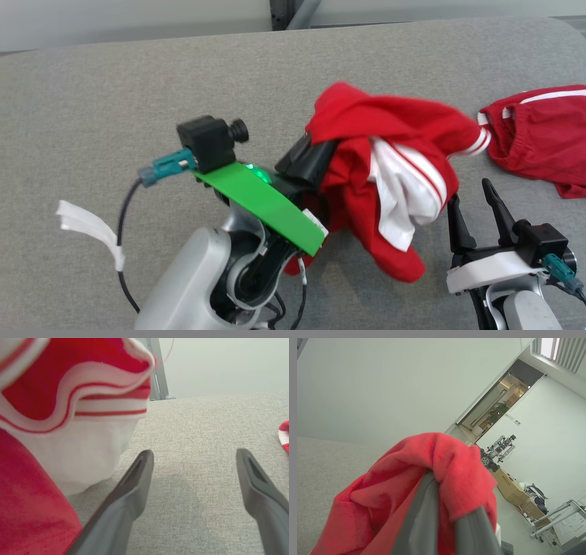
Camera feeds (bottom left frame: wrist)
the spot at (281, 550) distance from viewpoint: 5.7 cm
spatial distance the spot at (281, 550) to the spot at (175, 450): 20.1 cm
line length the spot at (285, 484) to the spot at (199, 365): 50.0 cm
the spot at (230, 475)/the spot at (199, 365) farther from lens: the spot at (199, 365)
